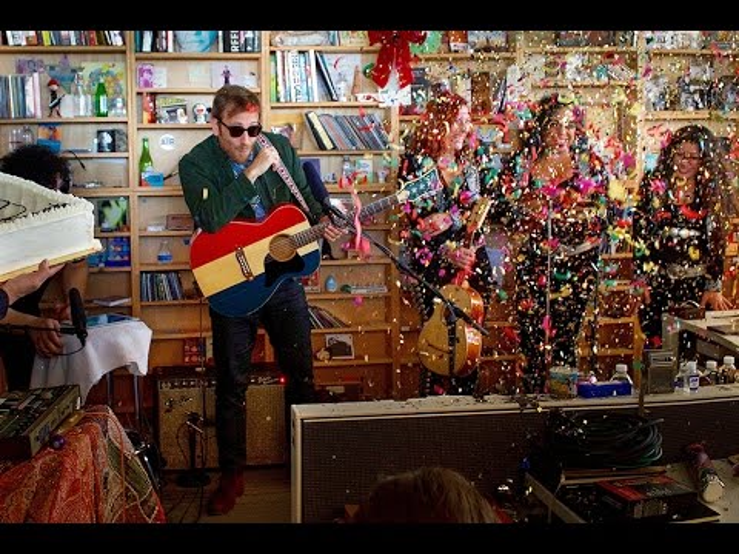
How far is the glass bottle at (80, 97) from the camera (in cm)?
486.7
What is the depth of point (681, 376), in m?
2.580
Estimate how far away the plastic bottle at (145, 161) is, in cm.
497.3
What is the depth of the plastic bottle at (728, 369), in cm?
285.5
